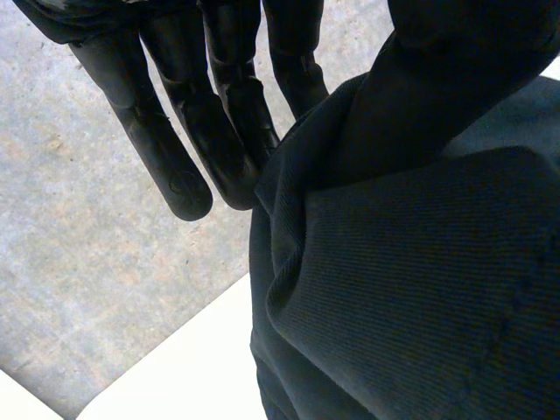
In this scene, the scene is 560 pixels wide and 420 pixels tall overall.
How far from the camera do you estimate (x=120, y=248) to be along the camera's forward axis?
0.640 meters

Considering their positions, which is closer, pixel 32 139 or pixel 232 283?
pixel 32 139

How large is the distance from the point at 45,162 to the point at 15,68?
0.152 metres

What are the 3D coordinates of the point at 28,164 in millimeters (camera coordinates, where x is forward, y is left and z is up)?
(574, 425, 82)

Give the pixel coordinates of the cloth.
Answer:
(421, 289)

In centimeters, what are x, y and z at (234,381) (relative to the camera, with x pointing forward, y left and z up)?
(46.3, 6.3, -22.9)

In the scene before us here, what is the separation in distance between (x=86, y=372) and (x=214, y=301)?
273 millimetres

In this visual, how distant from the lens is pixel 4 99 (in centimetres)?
55.0

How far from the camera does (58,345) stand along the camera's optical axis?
2.066 feet

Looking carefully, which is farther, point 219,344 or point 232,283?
point 232,283

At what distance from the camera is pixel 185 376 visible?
54.0 centimetres

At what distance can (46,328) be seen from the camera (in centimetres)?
62.0

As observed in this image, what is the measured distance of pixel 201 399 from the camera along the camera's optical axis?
18.37 inches

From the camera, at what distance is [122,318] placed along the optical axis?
0.659 meters

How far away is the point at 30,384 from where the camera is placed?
0.623m

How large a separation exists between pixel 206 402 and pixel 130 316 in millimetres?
287

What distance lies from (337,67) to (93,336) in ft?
2.388
